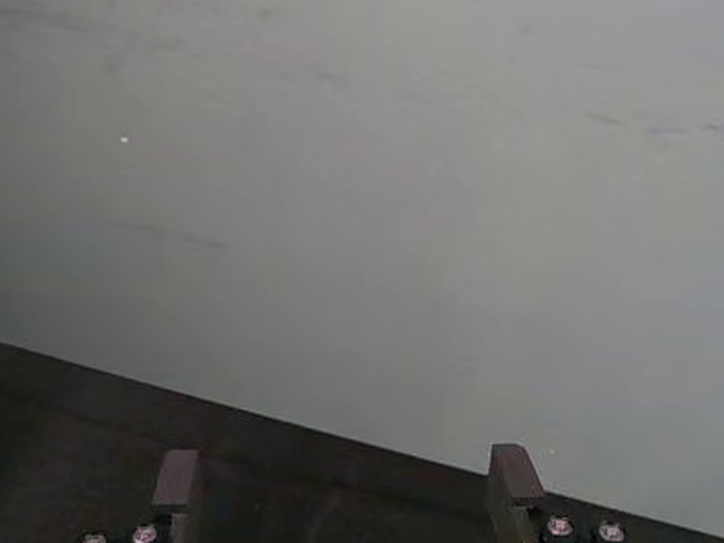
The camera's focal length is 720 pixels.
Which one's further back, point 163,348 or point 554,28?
Point 163,348.
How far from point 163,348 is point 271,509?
46.6 centimeters.
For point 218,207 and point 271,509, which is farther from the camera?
Point 218,207.
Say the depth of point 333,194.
65.7 centimeters.
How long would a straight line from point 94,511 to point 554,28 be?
46.5 centimeters.
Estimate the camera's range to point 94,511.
32.2 centimeters.
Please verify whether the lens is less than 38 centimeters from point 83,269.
Nope.
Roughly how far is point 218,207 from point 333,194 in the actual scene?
11.6 centimeters.
